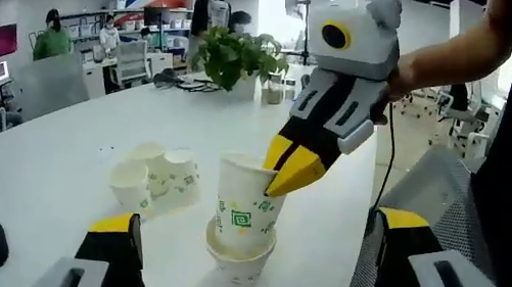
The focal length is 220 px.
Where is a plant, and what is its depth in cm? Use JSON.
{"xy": [230, 55], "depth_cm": 77.1}
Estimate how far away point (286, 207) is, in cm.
34.8
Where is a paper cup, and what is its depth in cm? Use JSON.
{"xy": [246, 213], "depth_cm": 16.3}
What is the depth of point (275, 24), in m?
5.413
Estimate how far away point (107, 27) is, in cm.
317.7
